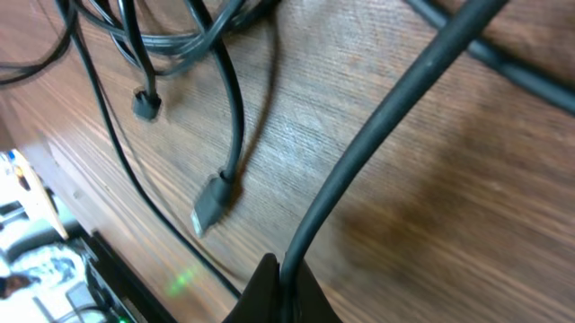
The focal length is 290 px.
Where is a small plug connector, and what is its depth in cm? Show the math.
Pixel: (146, 102)
Opposite edges: (132, 102), (158, 109)
Span in pixels = √((158 - 132)² + (109 - 102)²) = 27 px
Actual span ≈ 1.1 cm
Distance from the camera = focal length · actual span / span in pixels = 290 · 1.1 / 27 = 11.8 cm
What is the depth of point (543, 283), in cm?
6.1
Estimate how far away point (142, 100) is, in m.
0.119
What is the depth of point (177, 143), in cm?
13.9
